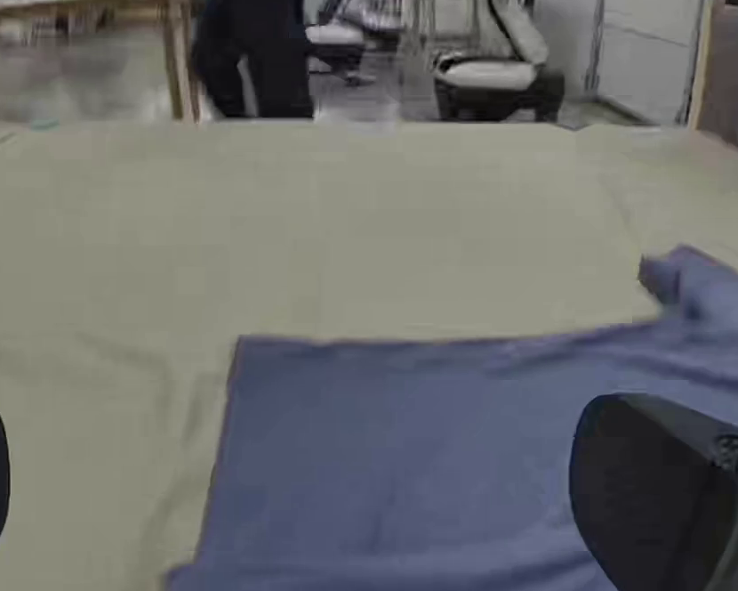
Is the spot at <245, 493> more distant from the camera than 20 centimeters? (Y/N)

Y

I need to know which is nearer the camera, the spot at <18, 127> or the spot at <369, 115>.

the spot at <18, 127>

In three-dimensional space, how far apart are the spot at <458, 466> and the spot at <245, 493>, in centimetres?

~15.1 centimeters

How far into the scene is the spot at <397, 55>, counting from the camera, in centimetres?

~439.2 centimeters

